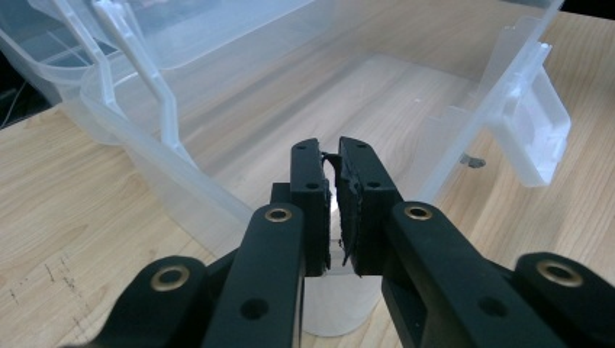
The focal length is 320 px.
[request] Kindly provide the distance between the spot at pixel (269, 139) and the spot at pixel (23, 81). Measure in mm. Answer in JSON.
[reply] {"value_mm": 1753}
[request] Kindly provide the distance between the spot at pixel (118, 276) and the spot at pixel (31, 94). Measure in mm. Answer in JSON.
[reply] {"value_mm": 1855}
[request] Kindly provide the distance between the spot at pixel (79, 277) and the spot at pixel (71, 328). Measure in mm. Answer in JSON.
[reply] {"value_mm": 33}
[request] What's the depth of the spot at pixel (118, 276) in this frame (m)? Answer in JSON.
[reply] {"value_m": 0.200}
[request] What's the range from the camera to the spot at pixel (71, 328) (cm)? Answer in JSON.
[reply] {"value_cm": 18.0}
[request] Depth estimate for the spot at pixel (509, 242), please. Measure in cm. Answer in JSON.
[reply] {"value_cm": 20.5}
